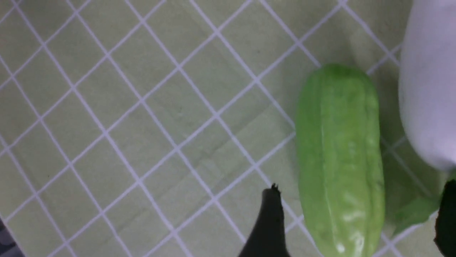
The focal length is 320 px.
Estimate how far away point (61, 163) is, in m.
0.268
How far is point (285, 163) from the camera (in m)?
0.234
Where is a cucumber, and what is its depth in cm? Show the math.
Location: (340, 156)
Edge pixels: (298, 163), (381, 158)
Size in the image = sqrt((381 - 298)**2 + (163 - 158)**2) = 83 px
Actual size ~ 4.8 cm
Distance = focal length * actual size / size in the image = 320 * 4.8 / 83 = 18.5 cm
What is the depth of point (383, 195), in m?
0.186
